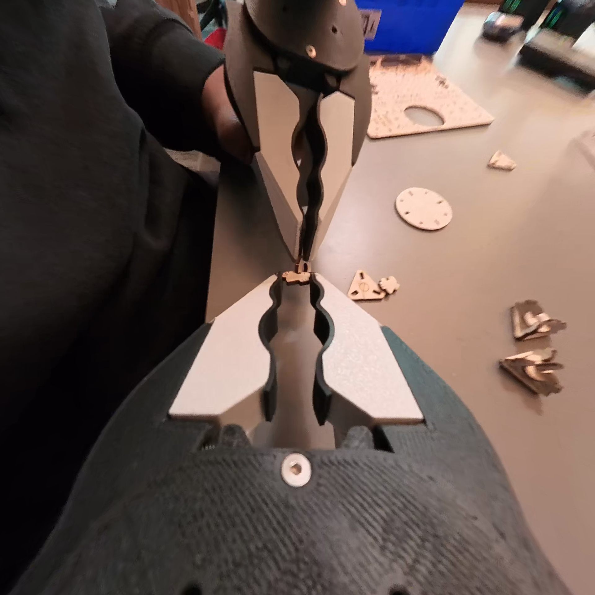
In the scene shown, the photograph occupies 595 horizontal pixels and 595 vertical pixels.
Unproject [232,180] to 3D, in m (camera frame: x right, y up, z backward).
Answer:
(-0.063, 0.113, -0.240)

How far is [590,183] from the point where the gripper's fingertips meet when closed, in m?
0.38

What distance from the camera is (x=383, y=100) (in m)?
0.33

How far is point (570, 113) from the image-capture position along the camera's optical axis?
0.36 meters

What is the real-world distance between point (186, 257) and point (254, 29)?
136mm

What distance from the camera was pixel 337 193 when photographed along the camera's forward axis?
5.96 inches

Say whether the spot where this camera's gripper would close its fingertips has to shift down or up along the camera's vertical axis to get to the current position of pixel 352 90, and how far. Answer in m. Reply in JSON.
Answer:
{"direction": "up", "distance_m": 0.112}

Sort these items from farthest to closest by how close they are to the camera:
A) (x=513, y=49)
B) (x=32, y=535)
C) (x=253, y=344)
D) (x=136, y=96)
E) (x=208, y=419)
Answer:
(x=513, y=49)
(x=136, y=96)
(x=32, y=535)
(x=253, y=344)
(x=208, y=419)

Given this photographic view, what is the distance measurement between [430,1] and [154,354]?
1.852ft

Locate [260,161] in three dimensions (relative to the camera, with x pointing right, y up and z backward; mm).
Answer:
(-20, 74, -137)

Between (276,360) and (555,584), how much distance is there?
13.7 centimetres

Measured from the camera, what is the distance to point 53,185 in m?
0.11

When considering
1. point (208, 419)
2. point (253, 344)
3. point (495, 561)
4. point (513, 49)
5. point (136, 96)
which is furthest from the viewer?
point (513, 49)

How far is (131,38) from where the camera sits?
203 millimetres

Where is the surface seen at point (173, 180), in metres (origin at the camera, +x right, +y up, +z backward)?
(-0.094, 0.088, -0.188)

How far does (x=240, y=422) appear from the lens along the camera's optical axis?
67 millimetres

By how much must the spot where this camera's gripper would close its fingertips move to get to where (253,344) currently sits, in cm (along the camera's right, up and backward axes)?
(-1.5, -3.0, 6.7)

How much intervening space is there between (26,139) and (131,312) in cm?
8.6

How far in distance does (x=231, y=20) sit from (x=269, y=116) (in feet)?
0.15

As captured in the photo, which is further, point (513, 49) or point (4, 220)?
point (513, 49)

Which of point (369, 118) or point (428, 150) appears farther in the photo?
point (428, 150)

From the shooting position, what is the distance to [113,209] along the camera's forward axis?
127 mm

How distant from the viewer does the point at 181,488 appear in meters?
0.05

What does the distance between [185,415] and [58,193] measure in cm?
11.5

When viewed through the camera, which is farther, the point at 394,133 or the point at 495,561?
the point at 394,133

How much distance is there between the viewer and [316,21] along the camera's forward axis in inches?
5.46

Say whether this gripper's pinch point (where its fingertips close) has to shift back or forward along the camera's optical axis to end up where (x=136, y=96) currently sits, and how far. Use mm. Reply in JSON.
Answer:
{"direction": "forward", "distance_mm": 72}
